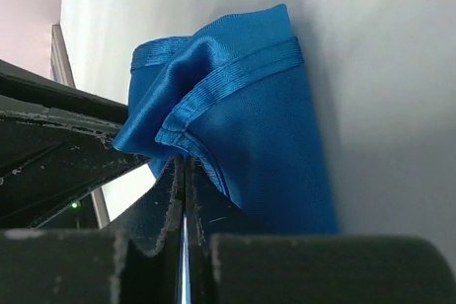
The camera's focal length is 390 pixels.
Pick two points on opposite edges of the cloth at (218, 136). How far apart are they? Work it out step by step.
True span ≈ 6.6 cm
Edge pixels: (138, 153), (314, 117)
Span in pixels = √((314 - 138)² + (153 - 117)²) = 180 px
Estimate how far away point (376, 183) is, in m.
0.107
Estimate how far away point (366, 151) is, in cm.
11.0
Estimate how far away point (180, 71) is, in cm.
13.5
